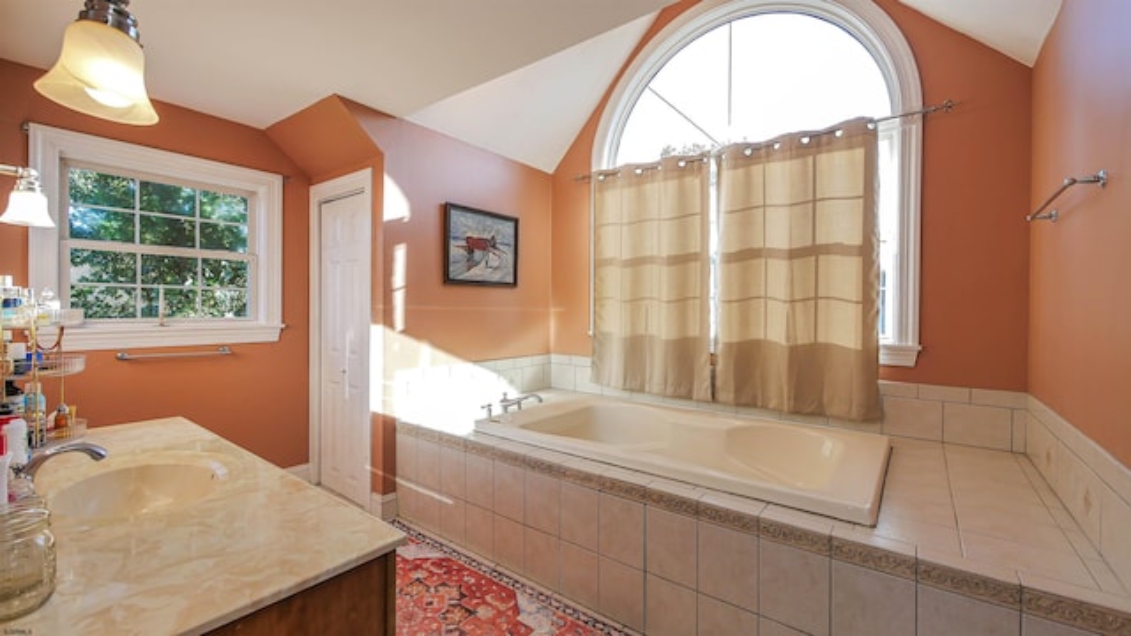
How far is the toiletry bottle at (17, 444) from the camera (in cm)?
88.6
